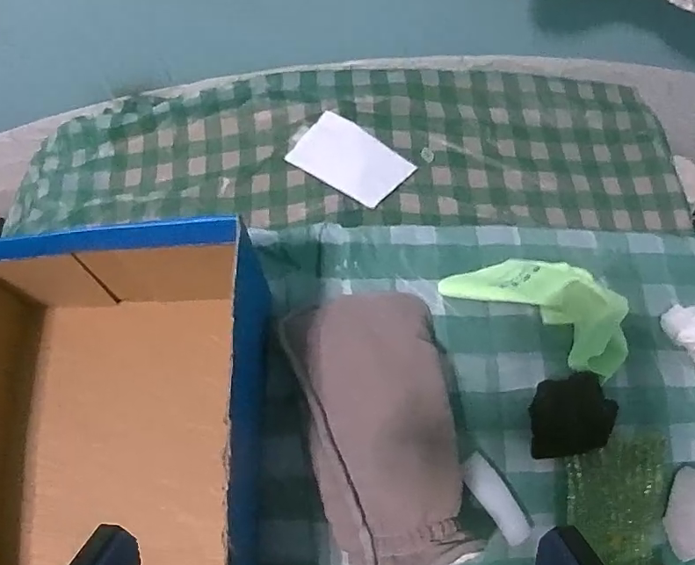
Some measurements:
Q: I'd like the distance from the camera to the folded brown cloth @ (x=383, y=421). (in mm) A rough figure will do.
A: about 315 millimeters
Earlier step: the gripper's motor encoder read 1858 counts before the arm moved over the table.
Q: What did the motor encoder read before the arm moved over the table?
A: It read 1858 counts.
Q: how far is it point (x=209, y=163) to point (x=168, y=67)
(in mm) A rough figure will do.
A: about 192 millimeters
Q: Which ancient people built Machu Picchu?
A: The Inca
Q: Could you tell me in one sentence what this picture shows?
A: An open cardboard box sits beside folded clothing, a bright green fabric item, a white sheet and other small things on green and white checked cloth.
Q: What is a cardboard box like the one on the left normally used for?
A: It is normally used for storing or carrying things.
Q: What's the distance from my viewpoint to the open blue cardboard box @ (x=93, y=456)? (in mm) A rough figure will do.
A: about 345 millimeters
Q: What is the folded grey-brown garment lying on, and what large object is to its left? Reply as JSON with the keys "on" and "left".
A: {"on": "green and white checked cloth", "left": "open cardboard box"}
